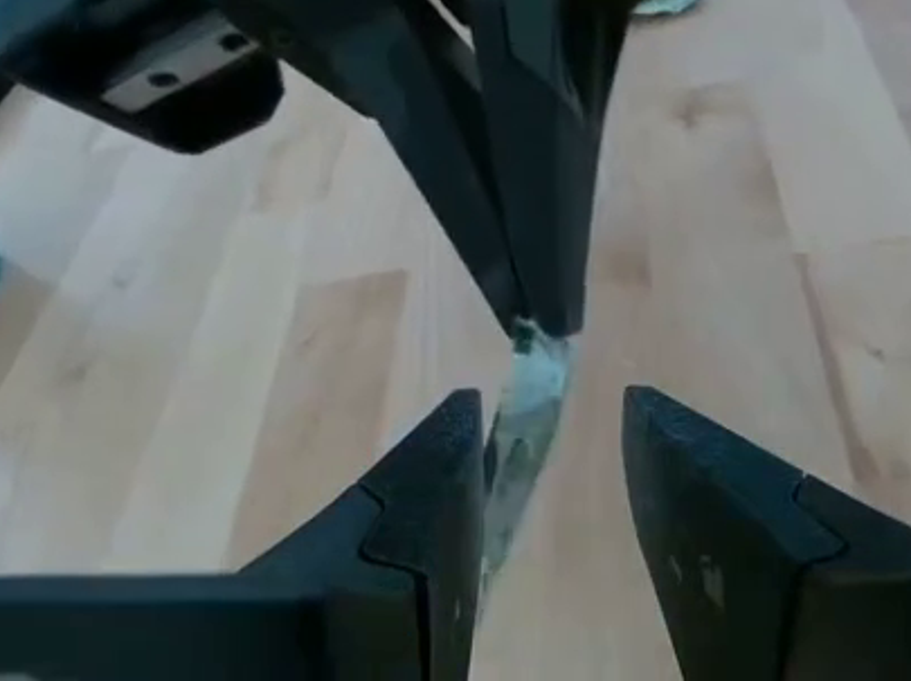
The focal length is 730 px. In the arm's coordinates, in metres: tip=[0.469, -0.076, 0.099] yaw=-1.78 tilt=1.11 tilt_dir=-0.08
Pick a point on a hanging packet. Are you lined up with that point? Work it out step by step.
Hanging packet: at (527, 407)
Where the gripper would land if lowered vertically: (548, 411)
Gap right in the image ≈ -0.003 m
Gap up in the image ≈ -0.002 m
Image right, in the arm's axes = (cos(yaw), sin(yaw)) = (cos(-1.78), sin(-1.78)) = (-0.208, -0.978)
Image up, in the arm's axes = (-sin(yaw), cos(yaw)) = (0.978, -0.208)
Move = gap right · image right + gap up · image up = -0.003 · (-0.208, -0.978) + (-0.002) · (0.978, -0.208) = (-0.001, 0.003) m
Goal = tip + move = (0.469, -0.076) + (-0.001, 0.003) = (0.468, -0.073) m
Distance to move = √((-0.001)² + 0.003²) = 0.003 m
Lined up (within 0.02 m)? 0.003 < 0.02, so yes
